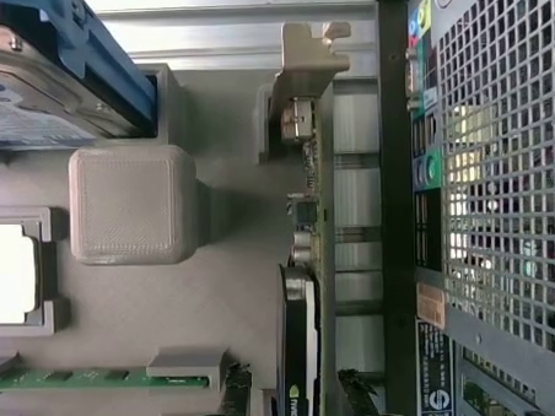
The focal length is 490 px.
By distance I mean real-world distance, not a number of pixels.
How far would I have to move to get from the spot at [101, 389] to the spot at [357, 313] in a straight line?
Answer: Approximately 13.7 centimetres.
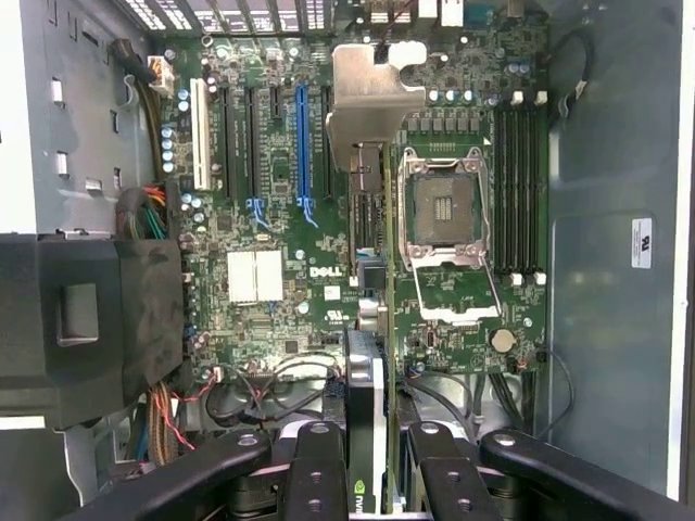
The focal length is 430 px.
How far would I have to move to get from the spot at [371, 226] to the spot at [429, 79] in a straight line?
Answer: Approximately 13.1 centimetres.
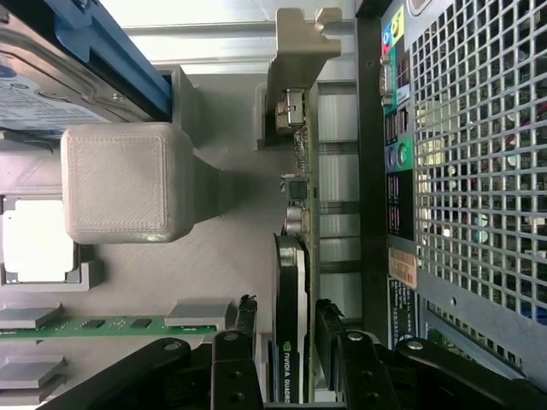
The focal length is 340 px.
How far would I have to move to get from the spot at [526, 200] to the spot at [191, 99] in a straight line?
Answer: Approximately 17.0 centimetres.
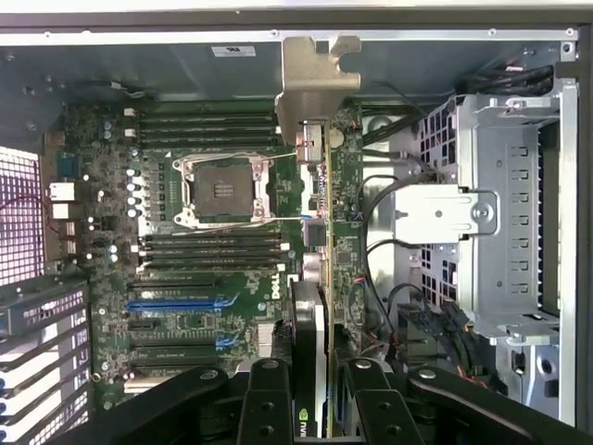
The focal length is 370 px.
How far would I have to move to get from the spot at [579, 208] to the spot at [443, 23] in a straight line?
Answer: Approximately 14.8 centimetres.
